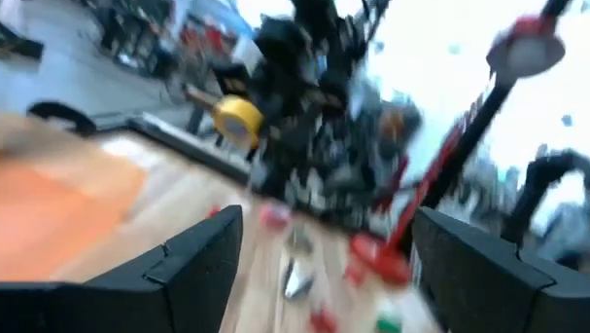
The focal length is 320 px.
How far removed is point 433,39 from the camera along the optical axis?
3.463 m

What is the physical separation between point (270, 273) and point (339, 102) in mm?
255

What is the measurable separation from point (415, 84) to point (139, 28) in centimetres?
364.4

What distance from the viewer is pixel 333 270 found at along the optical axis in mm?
552

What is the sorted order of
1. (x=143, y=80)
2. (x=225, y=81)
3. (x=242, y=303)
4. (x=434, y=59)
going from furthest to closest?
(x=143, y=80)
(x=434, y=59)
(x=225, y=81)
(x=242, y=303)

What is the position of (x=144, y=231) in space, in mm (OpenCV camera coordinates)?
(-189, 81, 395)

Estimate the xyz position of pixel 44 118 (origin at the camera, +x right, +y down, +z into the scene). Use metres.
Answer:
(-0.430, -0.082, 0.544)

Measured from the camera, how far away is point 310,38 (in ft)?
1.319

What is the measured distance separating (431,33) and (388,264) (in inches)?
138.55

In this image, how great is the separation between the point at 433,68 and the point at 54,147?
3.760 meters

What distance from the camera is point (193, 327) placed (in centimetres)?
7.0

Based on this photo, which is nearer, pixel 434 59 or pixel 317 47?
pixel 317 47

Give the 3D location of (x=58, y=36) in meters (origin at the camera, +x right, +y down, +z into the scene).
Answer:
(-2.996, -1.646, 4.036)

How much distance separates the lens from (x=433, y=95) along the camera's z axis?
3.552 meters

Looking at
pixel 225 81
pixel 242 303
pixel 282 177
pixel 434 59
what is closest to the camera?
pixel 242 303

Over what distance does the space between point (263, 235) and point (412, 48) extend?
3571 millimetres

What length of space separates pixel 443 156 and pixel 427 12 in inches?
131.99

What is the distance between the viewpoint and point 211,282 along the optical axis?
0.078 m

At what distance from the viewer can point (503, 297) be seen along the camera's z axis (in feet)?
0.213

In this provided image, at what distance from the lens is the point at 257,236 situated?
0.525 metres

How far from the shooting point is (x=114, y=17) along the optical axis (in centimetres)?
427.1

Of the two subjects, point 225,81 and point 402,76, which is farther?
point 402,76

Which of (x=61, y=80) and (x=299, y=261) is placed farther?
(x=61, y=80)
